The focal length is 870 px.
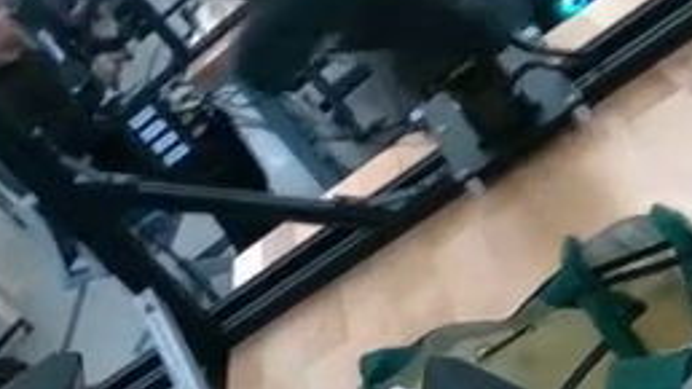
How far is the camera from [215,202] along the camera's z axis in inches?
32.51

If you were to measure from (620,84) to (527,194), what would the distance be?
0.132m

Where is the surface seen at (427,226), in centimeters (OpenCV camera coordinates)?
(7.1, 3.0, 82.8)

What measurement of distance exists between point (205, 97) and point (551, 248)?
5.367 ft

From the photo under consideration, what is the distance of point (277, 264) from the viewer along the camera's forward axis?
36.02 inches

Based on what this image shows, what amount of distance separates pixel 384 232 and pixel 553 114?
7.17 inches

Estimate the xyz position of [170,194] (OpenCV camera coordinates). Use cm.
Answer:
(-16.9, -0.1, 81.8)

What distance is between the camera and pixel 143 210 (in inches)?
32.64

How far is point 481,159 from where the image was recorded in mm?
809

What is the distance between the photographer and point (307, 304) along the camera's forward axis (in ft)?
2.815

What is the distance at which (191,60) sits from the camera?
2.174 m

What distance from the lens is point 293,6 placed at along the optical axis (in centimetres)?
36.4

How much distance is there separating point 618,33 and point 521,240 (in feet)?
0.781

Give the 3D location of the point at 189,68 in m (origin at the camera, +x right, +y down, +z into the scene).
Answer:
(-0.395, -0.315, 2.154)

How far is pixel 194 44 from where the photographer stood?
2.235m

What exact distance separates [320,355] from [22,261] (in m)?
4.683

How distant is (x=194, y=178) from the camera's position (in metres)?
2.256
